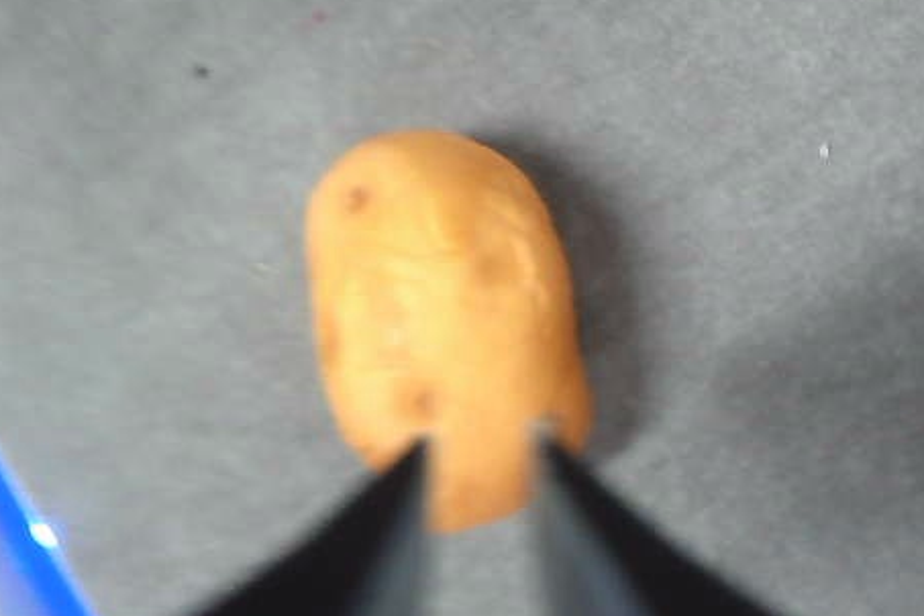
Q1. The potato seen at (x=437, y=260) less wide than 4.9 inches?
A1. yep

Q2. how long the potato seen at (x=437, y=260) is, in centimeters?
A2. around 8.6 centimeters

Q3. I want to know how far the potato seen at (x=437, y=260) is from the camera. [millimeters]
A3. around 186 millimeters

